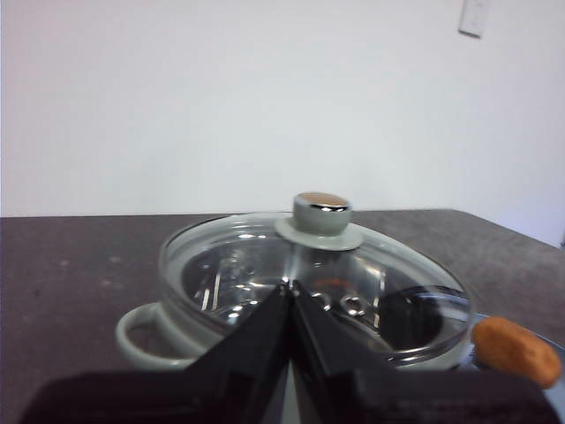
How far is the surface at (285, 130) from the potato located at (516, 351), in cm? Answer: That's roughly 61.0 centimetres.
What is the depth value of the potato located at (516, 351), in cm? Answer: Maybe 42.1 centimetres.
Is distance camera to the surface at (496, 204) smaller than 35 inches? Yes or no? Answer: No
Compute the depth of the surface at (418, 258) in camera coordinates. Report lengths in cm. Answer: It's roughly 35.2 centimetres from the lens.
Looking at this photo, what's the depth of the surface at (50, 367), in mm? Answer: The depth is 367 millimetres.
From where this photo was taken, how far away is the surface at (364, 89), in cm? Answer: Estimated at 93.0 centimetres.
